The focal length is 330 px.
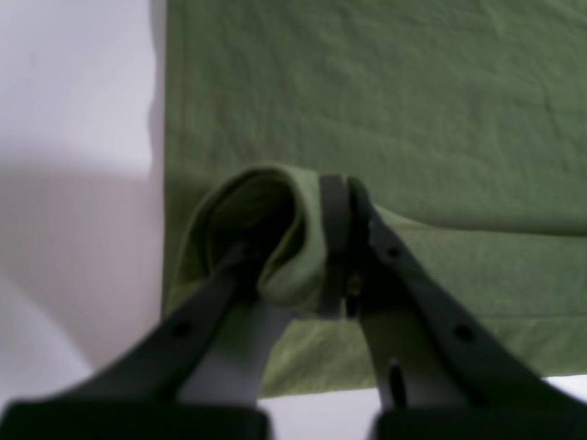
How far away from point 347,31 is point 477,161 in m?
0.120

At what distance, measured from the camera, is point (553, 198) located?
208 mm

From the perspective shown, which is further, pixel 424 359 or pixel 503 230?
pixel 503 230

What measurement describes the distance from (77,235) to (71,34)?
0.112 m

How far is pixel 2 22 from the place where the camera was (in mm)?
188

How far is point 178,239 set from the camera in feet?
0.556

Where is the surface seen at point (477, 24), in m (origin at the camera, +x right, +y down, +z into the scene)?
(0.132, -0.141, 0.228)

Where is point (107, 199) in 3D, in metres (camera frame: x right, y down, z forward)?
(-0.092, -0.010, 0.174)

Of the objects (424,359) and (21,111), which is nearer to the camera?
(424,359)

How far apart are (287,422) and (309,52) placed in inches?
8.19

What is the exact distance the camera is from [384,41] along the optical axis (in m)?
0.216

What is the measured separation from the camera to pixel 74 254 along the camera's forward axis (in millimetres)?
167

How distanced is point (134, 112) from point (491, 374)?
0.642 feet

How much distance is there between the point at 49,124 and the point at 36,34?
5.4 cm

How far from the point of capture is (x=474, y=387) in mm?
50

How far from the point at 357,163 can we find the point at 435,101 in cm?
7.4

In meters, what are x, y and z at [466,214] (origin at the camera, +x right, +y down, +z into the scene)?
(0.108, -0.004, 0.197)

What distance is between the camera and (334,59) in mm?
209

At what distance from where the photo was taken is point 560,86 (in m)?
0.229

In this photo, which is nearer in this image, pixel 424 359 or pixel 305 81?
pixel 424 359

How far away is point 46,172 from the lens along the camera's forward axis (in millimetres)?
174
